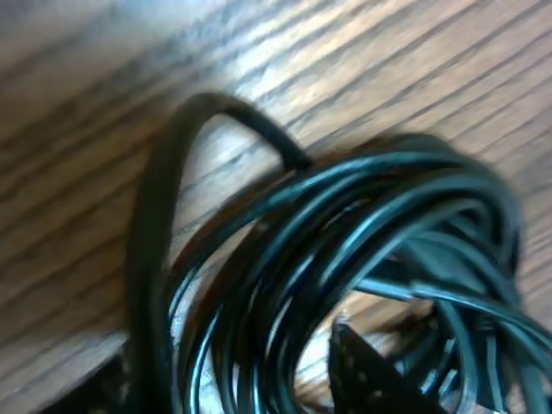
how far away is the surface at (469,109) from the camera in this shot
I need it in centimetres. Number only.
11.7
How long would a straight line from the surface at (530,185) to the surface at (342,137) be (centimetres)? Number only.
8.1
Check: the surface at (342,137) nearer than 5 cm to camera? (yes/no)
no
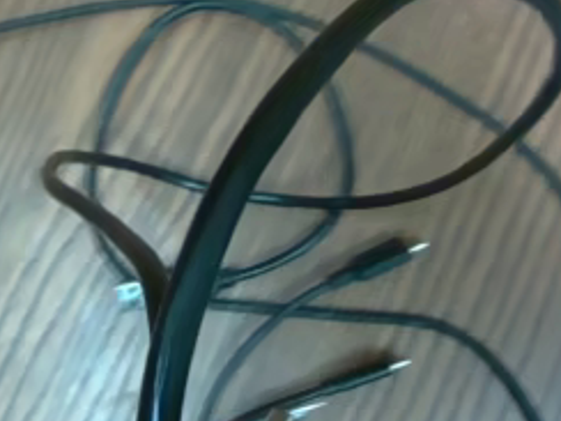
how far away is the surface at (334,120) from the camera in this shot
I need it in centimetres. Number only.
33.0
How long would a straight line from the surface at (198,120) to the surface at (401,330) be (centimetres)? Number only.
12.4
Check: the surface at (401,330) nearer than 20 cm to camera? (yes/no)
no
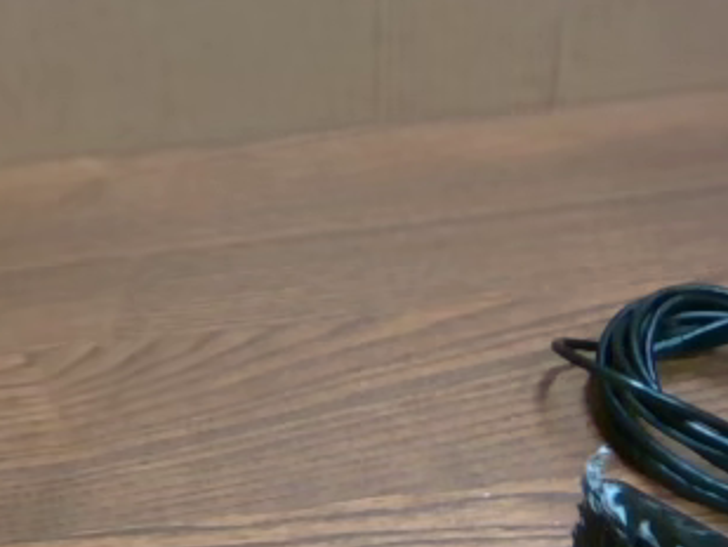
how far away is the surface at (689,343) from the camera in this shot
I need it in centimetres. Number only.
36.7
How long would a straight line from the surface at (627,465) to the surface at (227,484) be (centimetres)? Number only.
16.0
Check: the surface at (286,277) nearer than 70 cm to camera? (yes/no)
yes
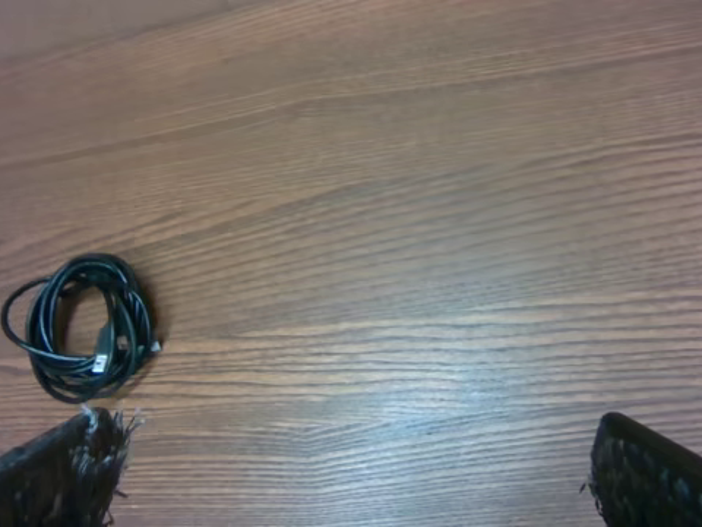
how far away is the surface at (304,253) from the camera in this shot
I need it in centimetres. Number only.
38.6
How long would a straight line from the surface at (457,423) to the surface at (223,372) be (centimetres)? Number only.
17.5
Check: the surface at (673,353) nearer than 52 cm to camera? (yes/no)
yes
